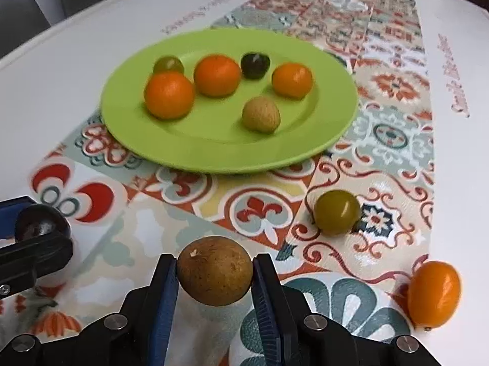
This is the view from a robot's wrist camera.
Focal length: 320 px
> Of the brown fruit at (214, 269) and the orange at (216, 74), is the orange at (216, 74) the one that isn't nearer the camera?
yes
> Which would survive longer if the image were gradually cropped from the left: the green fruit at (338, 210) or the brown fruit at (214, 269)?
the green fruit
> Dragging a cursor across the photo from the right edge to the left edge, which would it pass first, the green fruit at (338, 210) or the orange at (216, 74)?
the green fruit
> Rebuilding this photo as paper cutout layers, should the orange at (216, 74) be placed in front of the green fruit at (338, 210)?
no
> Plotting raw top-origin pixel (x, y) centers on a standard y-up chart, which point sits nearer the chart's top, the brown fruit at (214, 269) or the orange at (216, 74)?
the brown fruit
